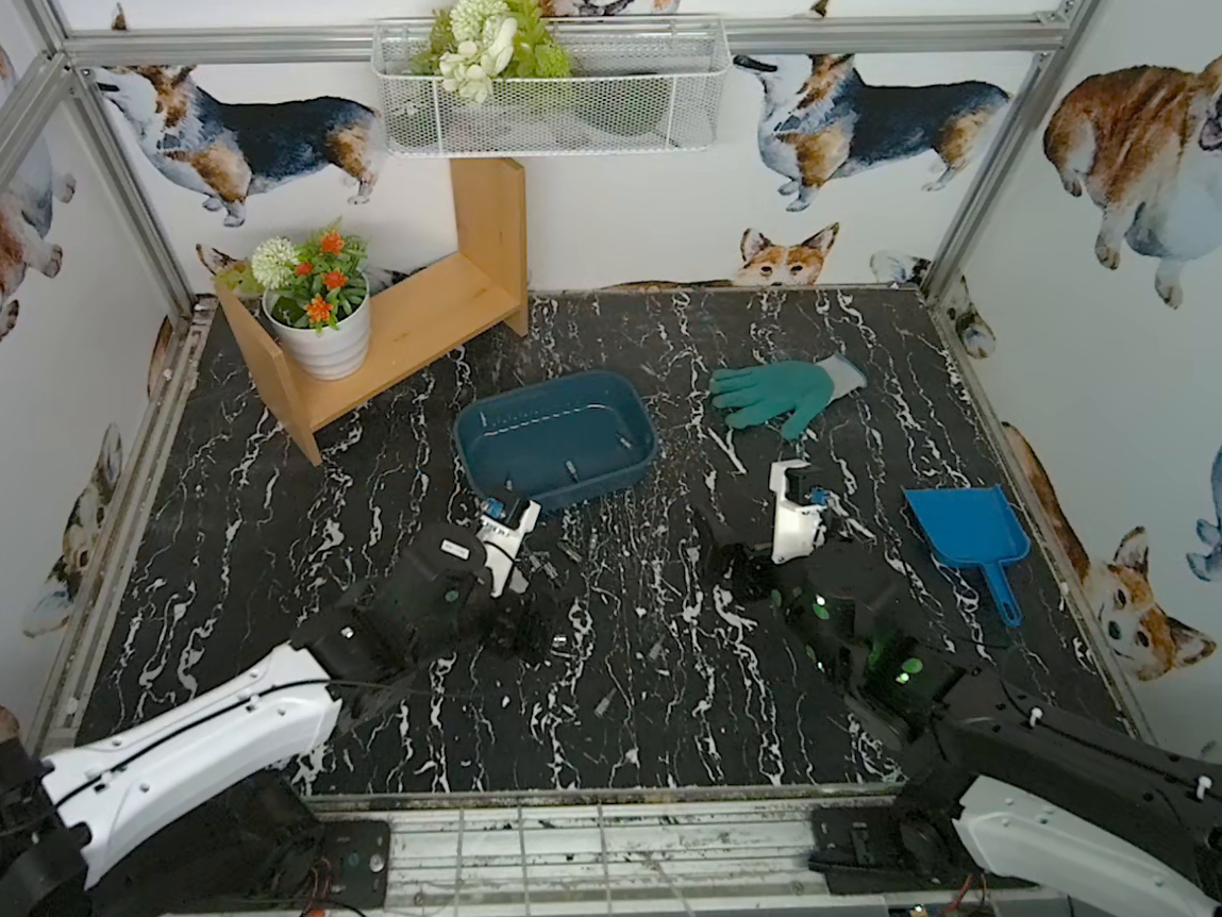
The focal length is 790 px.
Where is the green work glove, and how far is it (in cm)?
(801, 392), 110.4 cm
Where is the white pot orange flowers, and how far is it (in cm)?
(316, 302), 94.5 cm
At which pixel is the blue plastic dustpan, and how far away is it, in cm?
(977, 524), 97.4 cm
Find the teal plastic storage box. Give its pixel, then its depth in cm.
(524, 447), 107.6 cm
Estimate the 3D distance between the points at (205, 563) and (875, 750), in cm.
77.7
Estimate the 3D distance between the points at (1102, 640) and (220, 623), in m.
1.03
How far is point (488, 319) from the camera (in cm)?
112.7
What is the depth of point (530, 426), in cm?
109.0
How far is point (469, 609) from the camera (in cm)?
64.5
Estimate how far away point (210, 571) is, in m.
0.96
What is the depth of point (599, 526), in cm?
98.5
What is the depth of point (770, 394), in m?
1.11
